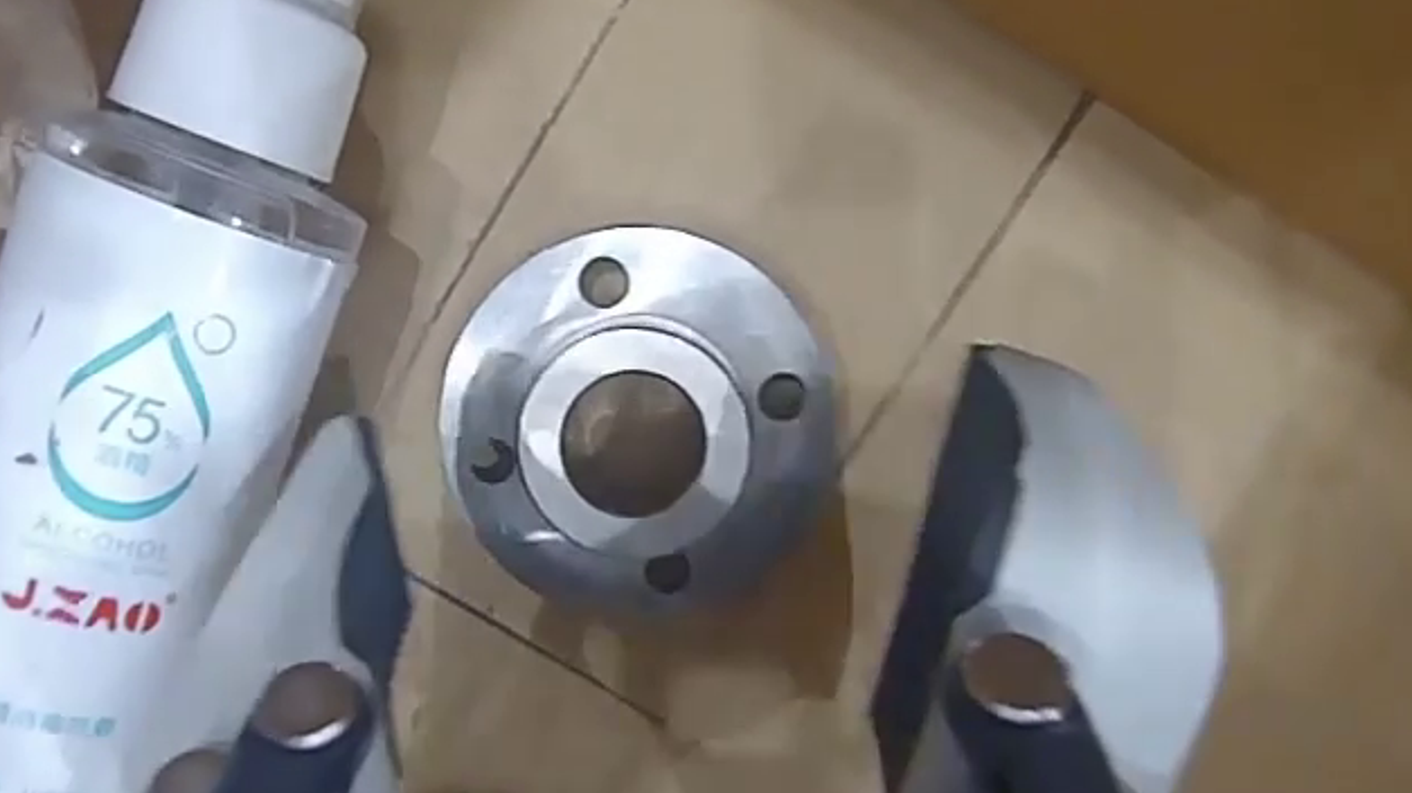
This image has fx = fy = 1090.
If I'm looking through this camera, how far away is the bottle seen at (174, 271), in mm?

Approximately 119 millimeters.

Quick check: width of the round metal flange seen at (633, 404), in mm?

Approximately 55 millimeters.

